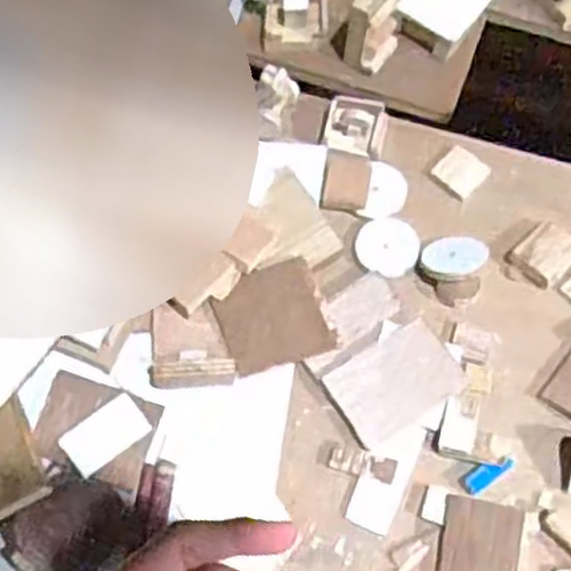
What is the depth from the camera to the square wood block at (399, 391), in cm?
70.9
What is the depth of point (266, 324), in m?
0.714
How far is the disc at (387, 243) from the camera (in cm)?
76.3
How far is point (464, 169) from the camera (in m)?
0.783
